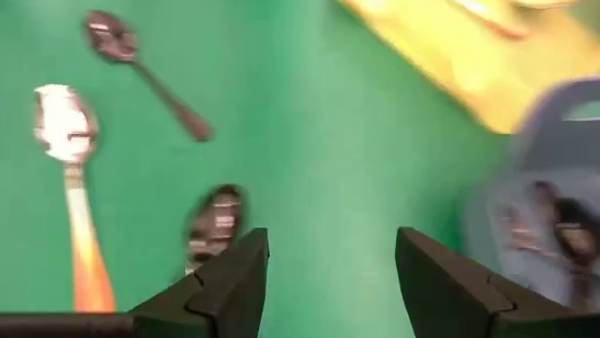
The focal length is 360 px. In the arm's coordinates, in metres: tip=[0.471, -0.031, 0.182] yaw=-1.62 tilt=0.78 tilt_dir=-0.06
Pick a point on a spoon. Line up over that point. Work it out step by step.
Spoon: pixel (113, 41)
Where the gripper would land: (306, 304)
Gap right in the image ≈ -0.181 m
Gap up in the image ≈ 0.229 m
Image right, in the arm's axes = (cos(yaw), sin(yaw)) = (cos(-1.62), sin(-1.62)) = (-0.049, -0.999)
Image up, in the arm's axes = (-sin(yaw), cos(yaw)) = (0.999, -0.049)
Move = gap right · image right + gap up · image up = -0.181 · (-0.049, -0.999) + 0.229 · (0.999, -0.049) = (0.238, 0.170) m
Target = tip + move = (0.471, -0.031) + (0.238, 0.170) = (0.709, 0.139) m
Length of the move = √(0.238² + 0.170²) = 0.292 m
Lined up already (within 0.02 m)? 0.292 ≥ 0.02, so no
